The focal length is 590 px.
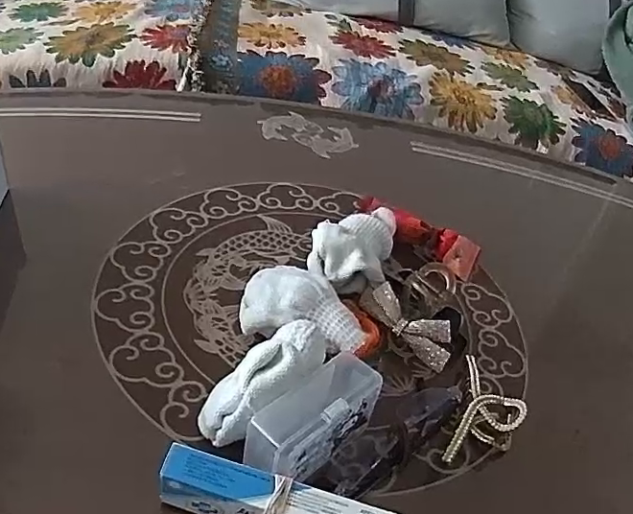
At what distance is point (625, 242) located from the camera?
26.99 inches

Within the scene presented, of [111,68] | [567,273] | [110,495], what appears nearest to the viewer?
[110,495]

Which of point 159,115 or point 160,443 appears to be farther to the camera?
point 159,115

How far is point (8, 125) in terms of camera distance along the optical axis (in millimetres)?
626

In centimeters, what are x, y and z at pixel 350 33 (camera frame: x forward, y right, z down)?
(120.2, 9.8, -47.4)

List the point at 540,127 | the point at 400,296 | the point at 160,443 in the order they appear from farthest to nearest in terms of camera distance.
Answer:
1. the point at 540,127
2. the point at 400,296
3. the point at 160,443

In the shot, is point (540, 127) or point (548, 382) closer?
point (548, 382)

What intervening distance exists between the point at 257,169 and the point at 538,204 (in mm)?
341

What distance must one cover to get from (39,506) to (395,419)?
0.25 m

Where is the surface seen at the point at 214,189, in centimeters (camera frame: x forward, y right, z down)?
(57.6, -9.8, -6.7)

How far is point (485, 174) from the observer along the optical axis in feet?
2.33

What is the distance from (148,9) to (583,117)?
935 millimetres

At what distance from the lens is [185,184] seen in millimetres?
575

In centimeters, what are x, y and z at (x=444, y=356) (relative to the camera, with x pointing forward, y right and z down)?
(44.5, 10.0, 7.1)

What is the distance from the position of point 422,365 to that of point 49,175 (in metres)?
0.40

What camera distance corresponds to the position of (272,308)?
0.42 m

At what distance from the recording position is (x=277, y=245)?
527mm

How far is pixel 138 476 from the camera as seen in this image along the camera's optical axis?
1.104 ft

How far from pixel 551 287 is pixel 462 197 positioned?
14.3 centimetres

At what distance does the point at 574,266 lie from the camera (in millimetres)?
611

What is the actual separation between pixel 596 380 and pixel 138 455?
0.40 metres

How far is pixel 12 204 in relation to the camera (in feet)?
1.69
